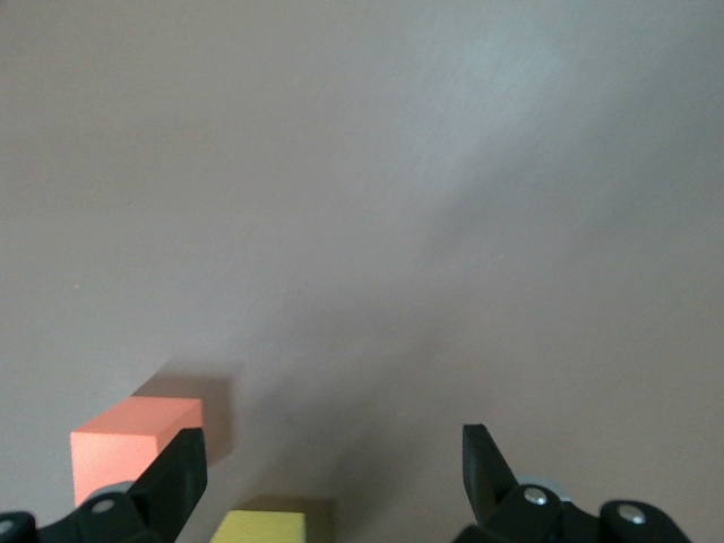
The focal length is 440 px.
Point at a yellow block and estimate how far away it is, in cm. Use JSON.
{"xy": [242, 526], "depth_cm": 32.7}
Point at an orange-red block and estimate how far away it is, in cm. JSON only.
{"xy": [114, 447], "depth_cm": 27.9}
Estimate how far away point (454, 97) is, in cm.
30.1
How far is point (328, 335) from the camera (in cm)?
32.5
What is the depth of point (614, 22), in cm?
28.7
